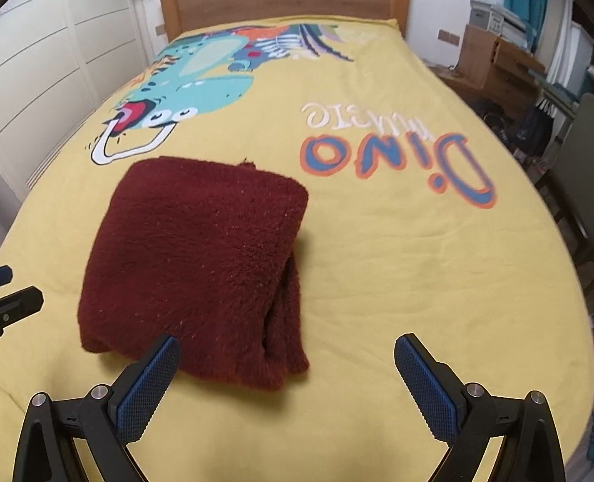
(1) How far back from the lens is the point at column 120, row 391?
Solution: 59mm
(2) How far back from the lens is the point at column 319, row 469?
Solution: 161mm
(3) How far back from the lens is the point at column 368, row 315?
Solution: 245mm
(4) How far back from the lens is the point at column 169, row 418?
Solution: 188mm
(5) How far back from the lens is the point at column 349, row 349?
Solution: 227mm
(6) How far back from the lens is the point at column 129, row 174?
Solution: 276mm
